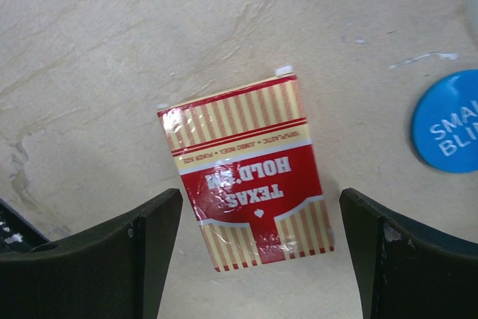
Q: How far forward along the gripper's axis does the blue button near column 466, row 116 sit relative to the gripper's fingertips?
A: I'd say 2.0 cm.
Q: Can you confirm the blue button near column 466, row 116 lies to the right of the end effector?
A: yes
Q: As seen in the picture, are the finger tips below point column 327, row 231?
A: No.
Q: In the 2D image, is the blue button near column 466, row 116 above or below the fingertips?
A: In the 2D image, the blue button near column 466, row 116 is above the fingertips.
